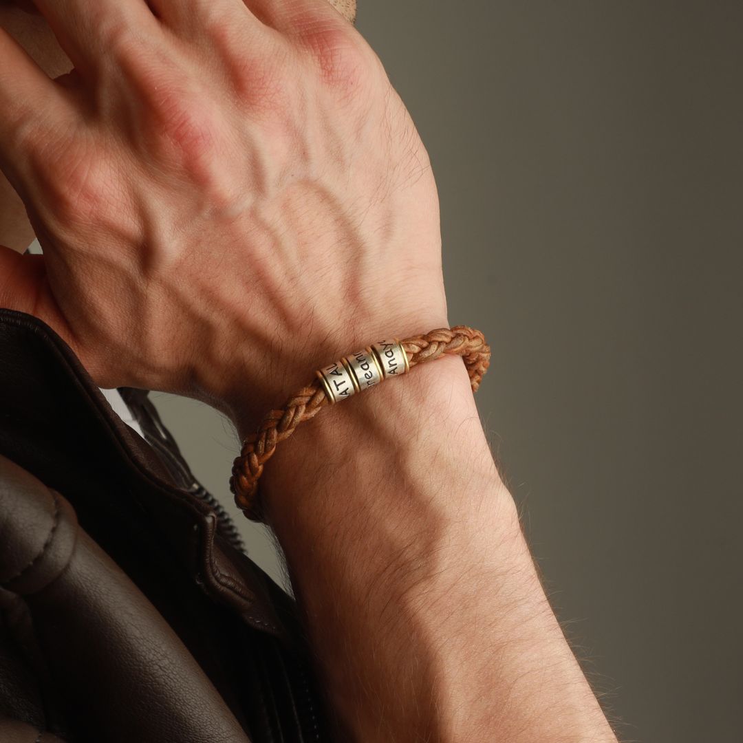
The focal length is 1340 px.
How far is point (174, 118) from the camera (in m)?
0.337
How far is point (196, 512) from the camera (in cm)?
29.0
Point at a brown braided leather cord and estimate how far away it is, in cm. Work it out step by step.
Pixel: (318, 399)
Edges: (230, 481), (477, 330)
Size in the image = sqrt((477 - 230)^2 + (481 - 330)^2) = 289 px
Physical size ≈ 7.4 cm
Distance = focal length * physical size / size in the image = 1340 * 7.4 / 289 = 34.3 cm
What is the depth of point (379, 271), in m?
0.367
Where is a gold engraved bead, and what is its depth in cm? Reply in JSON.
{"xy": [364, 369], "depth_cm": 33.8}
